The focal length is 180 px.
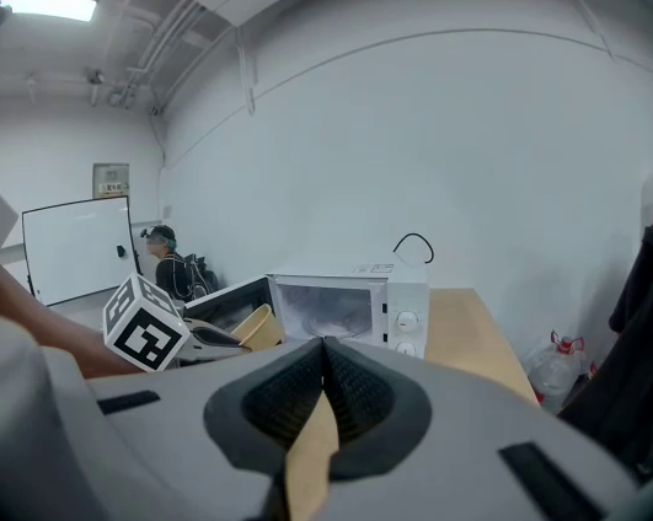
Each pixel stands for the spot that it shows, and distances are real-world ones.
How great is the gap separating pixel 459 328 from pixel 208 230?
179.0 centimetres

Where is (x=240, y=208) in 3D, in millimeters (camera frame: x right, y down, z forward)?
(-617, -365, 1225)

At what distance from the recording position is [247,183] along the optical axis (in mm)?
1148

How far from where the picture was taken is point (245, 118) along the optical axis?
1.039 m

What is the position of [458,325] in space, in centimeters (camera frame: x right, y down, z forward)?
(42.9, 22.0, 52.5)

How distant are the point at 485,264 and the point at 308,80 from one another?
54.33 inches

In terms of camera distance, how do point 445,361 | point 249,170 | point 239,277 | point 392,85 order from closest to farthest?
point 445,361
point 392,85
point 249,170
point 239,277

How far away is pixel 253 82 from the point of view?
0.949 meters

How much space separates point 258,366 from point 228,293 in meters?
0.380

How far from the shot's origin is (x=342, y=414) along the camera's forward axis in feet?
0.281

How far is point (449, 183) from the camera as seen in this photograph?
2.266ft

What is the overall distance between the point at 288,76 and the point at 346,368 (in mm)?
1448

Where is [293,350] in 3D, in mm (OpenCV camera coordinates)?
(-18, 49, 97)

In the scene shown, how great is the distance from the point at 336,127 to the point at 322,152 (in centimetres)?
15.6

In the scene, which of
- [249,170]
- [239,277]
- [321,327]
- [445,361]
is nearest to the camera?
[445,361]

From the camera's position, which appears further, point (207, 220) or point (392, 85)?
point (207, 220)

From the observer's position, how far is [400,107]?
67.8cm

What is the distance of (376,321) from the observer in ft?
1.337

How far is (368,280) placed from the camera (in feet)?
1.268

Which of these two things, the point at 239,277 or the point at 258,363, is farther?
the point at 239,277

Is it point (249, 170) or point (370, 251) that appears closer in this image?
point (370, 251)

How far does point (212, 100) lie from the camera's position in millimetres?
1137

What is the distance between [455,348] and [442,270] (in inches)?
18.01
